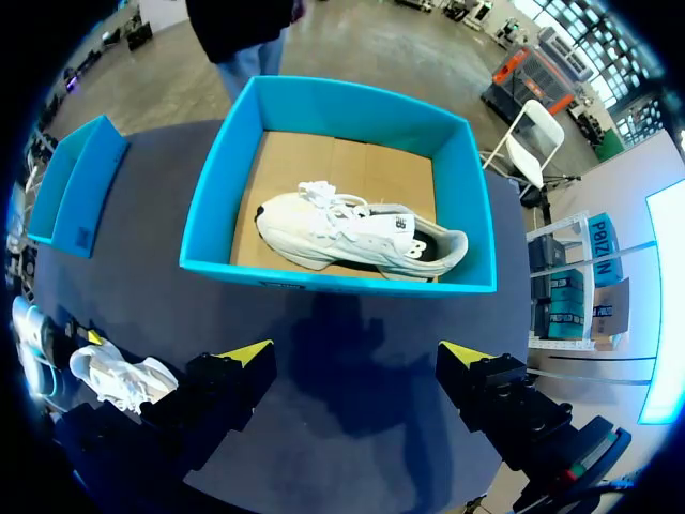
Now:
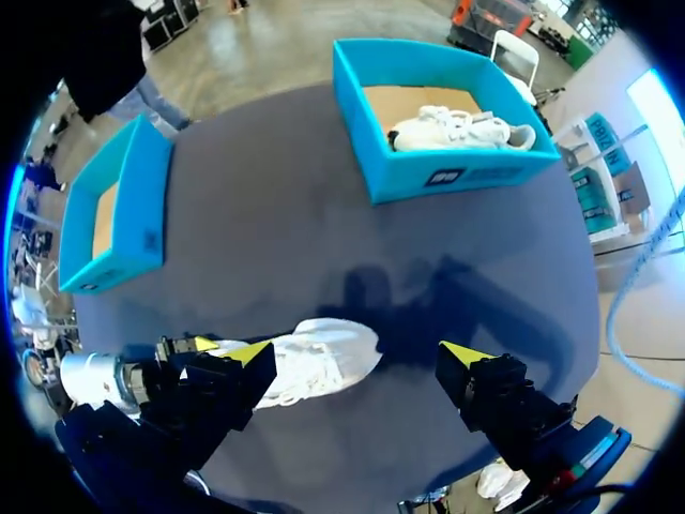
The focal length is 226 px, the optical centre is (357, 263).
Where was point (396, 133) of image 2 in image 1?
[262, 210]
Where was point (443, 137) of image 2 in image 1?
[308, 231]
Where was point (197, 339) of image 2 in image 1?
[90, 333]
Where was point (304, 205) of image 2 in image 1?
[175, 258]
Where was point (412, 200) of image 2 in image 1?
[267, 289]
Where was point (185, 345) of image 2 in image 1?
[83, 332]
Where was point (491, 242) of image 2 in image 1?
[352, 361]
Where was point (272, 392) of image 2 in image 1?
[114, 396]
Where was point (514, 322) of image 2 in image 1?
[355, 444]
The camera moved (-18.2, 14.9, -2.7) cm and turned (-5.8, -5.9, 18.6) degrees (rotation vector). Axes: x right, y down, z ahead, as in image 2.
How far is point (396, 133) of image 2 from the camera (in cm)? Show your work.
Same point in image 1: (262, 210)
Lens distortion: too large to triangulate
Depth by eye ≈ 31.4 cm
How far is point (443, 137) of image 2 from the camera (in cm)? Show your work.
Same point in image 1: (308, 231)
Lens distortion: too large to triangulate
Depth by eye ≈ 30.1 cm
